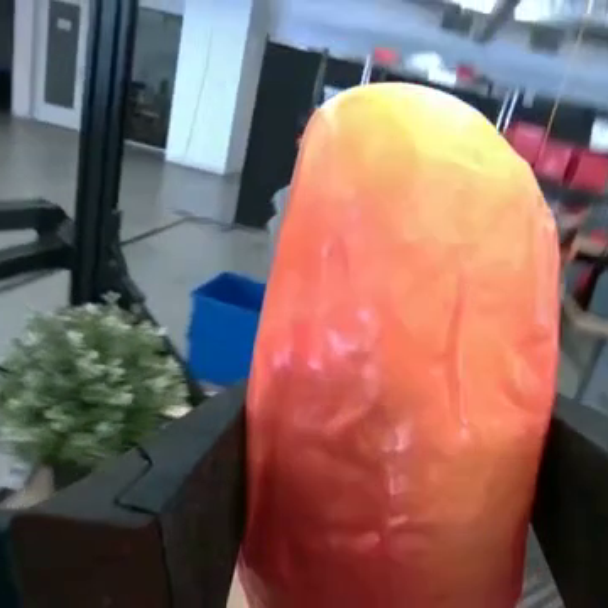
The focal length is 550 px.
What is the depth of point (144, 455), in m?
0.07
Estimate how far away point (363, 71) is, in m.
4.56
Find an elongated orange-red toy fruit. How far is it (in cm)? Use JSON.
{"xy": [401, 402], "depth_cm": 8.1}
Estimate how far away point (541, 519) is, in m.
0.09
